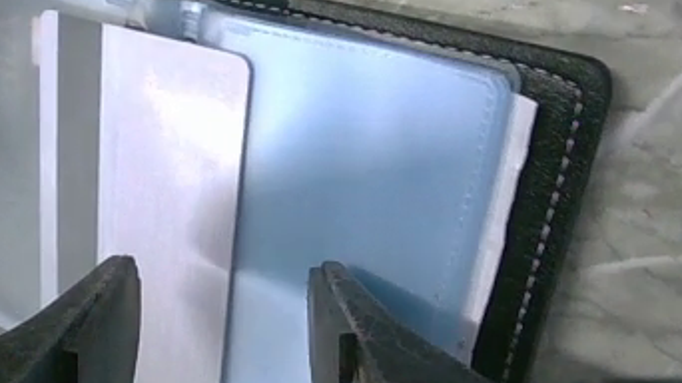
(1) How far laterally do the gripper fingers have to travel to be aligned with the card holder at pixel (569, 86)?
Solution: Roughly 2.0 inches to the right.
